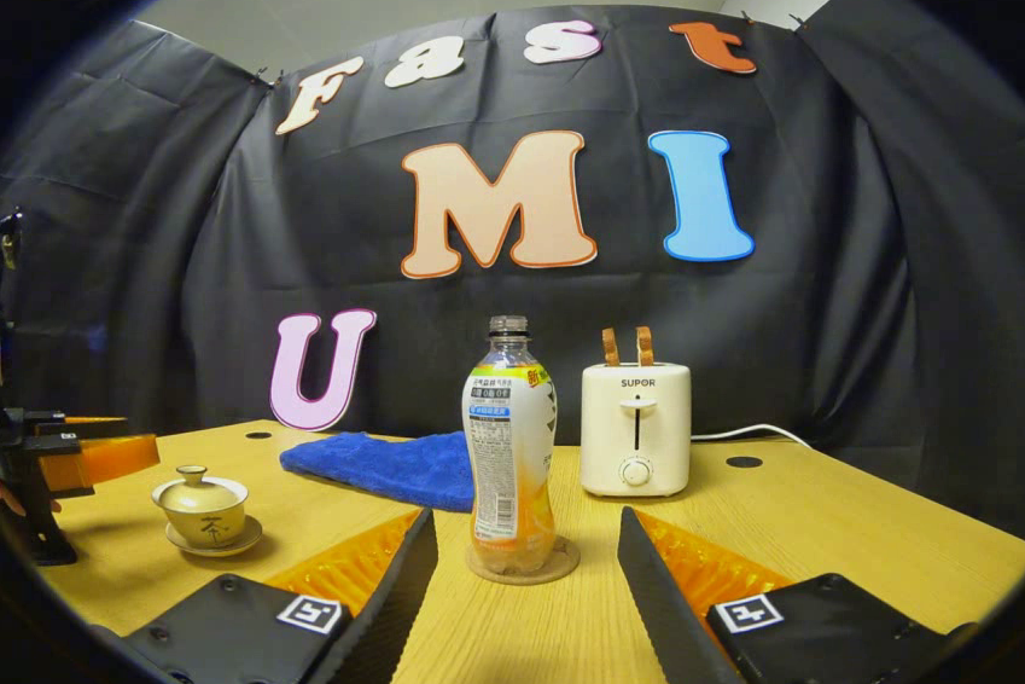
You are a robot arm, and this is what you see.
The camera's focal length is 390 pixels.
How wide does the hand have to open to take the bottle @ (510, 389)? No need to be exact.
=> ~5 cm
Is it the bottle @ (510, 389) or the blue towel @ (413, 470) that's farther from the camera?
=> the blue towel
